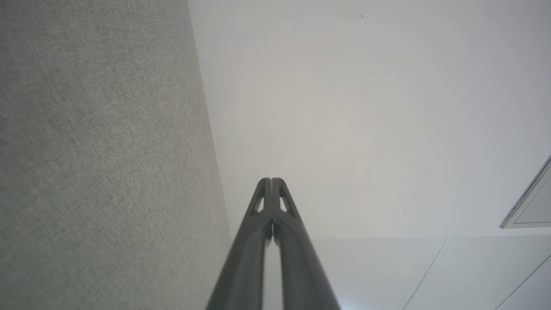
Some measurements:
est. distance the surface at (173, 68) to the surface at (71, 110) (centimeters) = 13
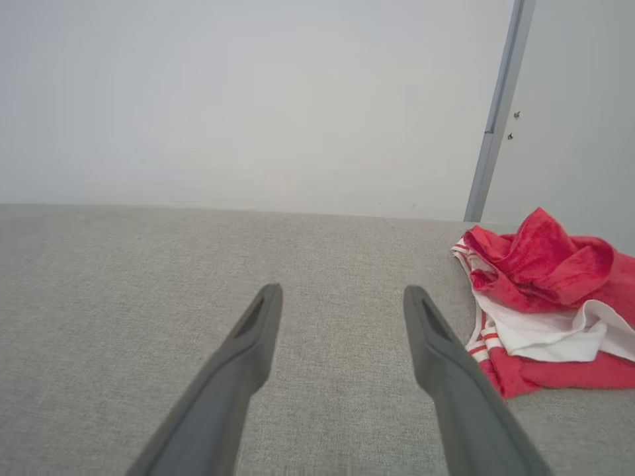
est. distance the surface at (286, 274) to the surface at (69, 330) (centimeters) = 17
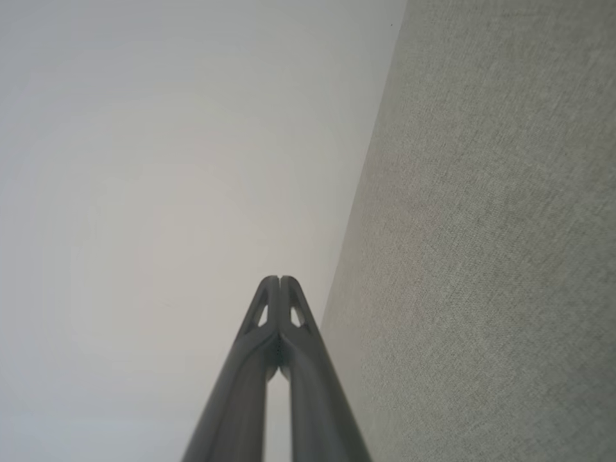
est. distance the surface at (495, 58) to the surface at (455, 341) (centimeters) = 16
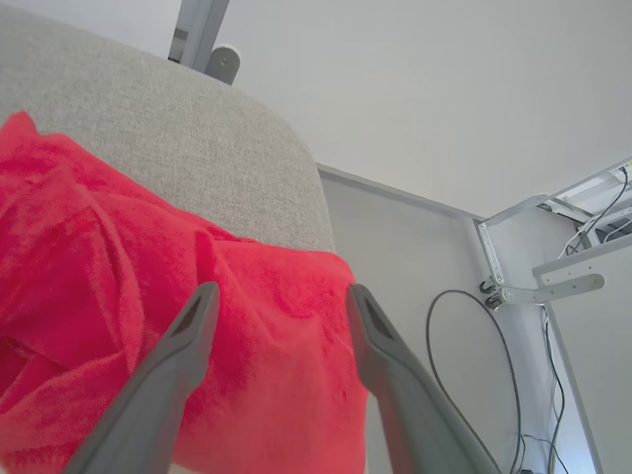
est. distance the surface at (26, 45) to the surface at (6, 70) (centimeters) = 3
